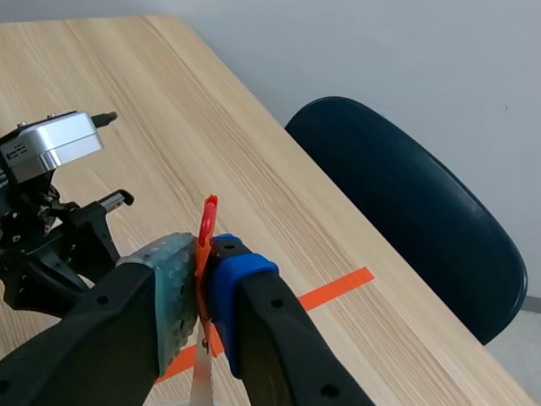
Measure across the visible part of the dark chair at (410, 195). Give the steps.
Actual size ≈ 40.5 cm
Opposite edges: (321, 98), (517, 311)
Size in pixels = √((517 − 321)² + (311 − 98)²) = 289 px
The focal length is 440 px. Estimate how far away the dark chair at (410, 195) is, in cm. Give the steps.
Distance = focal length × actual size ÷ size in pixels = 440 × 40.5 ÷ 289 = 61.7 cm
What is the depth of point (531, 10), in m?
0.817
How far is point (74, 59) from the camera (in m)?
0.703
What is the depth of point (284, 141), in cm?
69.0
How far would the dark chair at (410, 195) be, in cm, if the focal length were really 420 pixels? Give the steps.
Distance = focal length × actual size ÷ size in pixels = 420 × 40.5 ÷ 289 = 58.9 cm
